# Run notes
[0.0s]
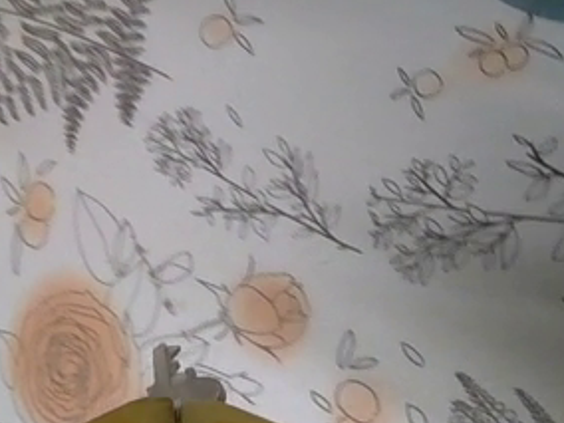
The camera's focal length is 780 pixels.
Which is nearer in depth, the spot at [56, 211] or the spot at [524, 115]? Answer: spot at [524, 115]
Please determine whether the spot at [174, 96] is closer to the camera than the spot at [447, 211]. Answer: No
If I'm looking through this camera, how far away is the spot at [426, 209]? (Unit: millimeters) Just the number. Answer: 156
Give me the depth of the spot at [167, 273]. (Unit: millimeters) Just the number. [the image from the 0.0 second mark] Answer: 182
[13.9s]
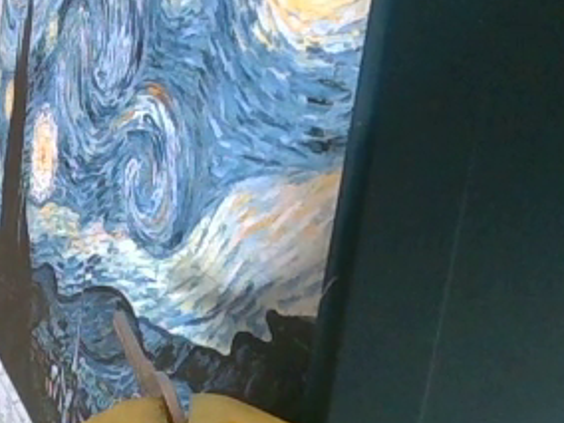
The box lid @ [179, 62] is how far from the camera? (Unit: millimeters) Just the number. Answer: 116
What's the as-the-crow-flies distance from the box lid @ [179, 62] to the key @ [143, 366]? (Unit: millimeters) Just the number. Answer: 46
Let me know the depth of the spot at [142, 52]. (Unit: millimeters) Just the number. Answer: 128
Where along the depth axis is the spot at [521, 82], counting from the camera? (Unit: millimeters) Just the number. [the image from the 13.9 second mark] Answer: 93
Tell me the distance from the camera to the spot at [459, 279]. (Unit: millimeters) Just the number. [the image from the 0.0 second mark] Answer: 153
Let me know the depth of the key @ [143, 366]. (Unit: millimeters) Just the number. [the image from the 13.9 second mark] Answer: 118
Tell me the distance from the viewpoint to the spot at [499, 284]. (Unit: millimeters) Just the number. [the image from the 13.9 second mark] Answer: 100
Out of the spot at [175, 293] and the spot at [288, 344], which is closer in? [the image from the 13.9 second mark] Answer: spot at [288, 344]
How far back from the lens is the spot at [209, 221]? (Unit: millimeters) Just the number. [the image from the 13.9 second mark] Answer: 107
